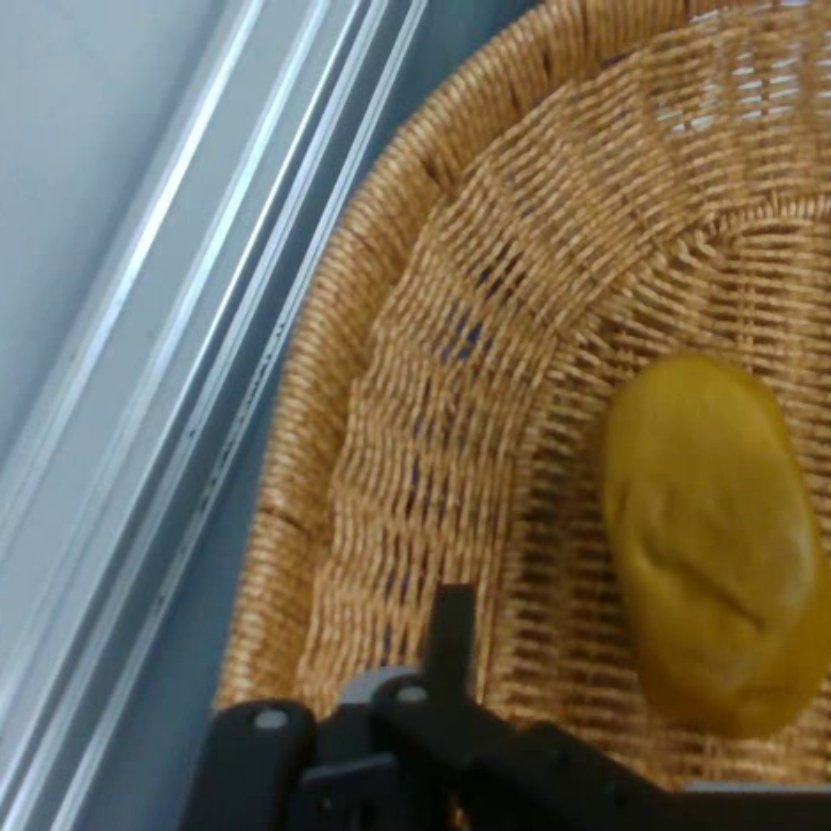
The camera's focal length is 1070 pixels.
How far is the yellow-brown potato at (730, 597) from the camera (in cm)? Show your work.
True size ≈ 8.8 cm
Edge pixels: (674, 357), (763, 736)
Size in pixels = √((763 − 674)² + (736 − 357)²) = 389 px
Depth = focal length × true size / size in pixels = 1070 × 8.8 / 389 = 24.2 cm
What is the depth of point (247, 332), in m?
0.424
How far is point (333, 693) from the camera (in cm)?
25.4
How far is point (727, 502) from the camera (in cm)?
23.5
